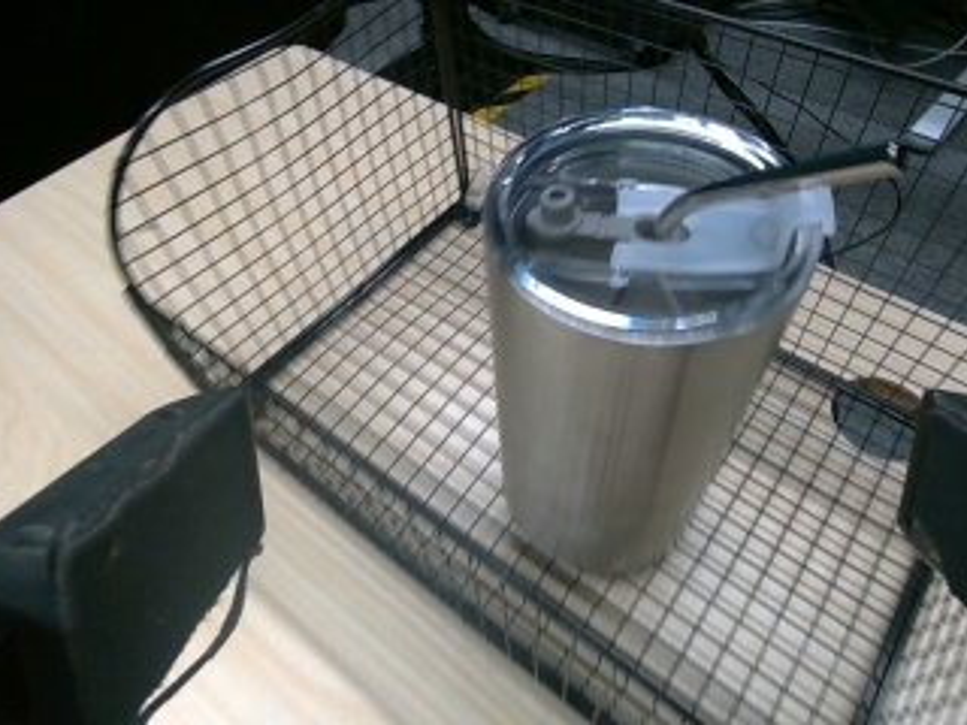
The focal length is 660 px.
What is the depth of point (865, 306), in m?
0.369
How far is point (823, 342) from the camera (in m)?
0.355
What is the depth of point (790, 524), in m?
0.296
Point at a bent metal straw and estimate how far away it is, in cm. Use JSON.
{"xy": [769, 179], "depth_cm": 15.3}
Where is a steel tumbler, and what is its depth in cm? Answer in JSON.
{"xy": [636, 376], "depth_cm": 17.1}
